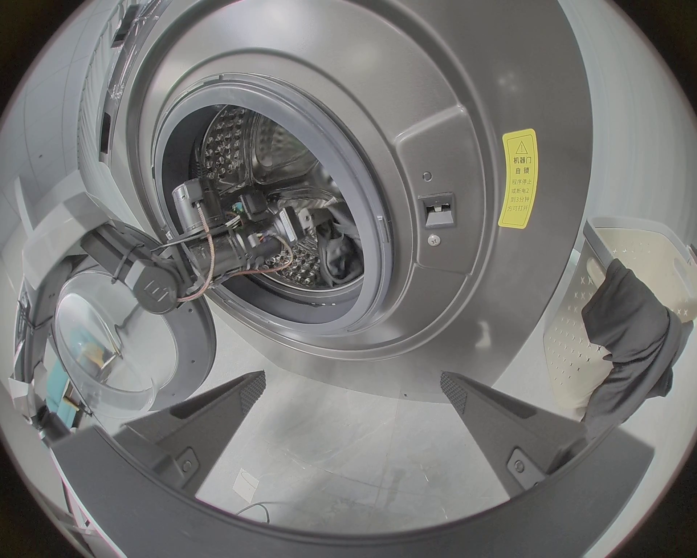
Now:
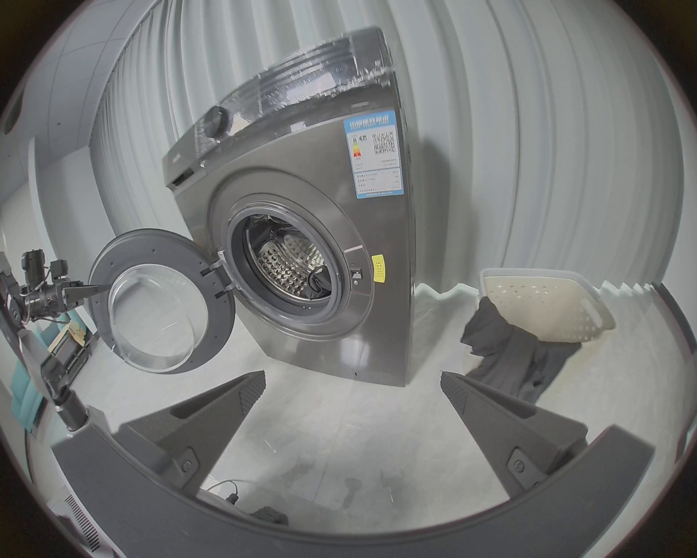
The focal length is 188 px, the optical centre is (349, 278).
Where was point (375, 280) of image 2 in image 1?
[504, 223]
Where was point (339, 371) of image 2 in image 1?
[381, 389]
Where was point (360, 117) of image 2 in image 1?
out of view
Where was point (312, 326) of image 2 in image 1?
[334, 339]
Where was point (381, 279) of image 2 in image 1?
[522, 218]
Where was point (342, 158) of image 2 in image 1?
out of view
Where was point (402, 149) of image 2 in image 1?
out of view
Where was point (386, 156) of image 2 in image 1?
out of view
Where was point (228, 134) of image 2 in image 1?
out of view
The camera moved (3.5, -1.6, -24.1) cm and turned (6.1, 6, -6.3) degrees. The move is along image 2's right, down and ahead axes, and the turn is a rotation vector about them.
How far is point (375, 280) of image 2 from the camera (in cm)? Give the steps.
In image 1: (504, 223)
Lens distortion: too large to triangulate
Depth by eye: about 34.5 cm
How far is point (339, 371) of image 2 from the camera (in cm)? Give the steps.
In image 1: (381, 389)
Lens distortion: too large to triangulate
Depth by eye: about 61.5 cm
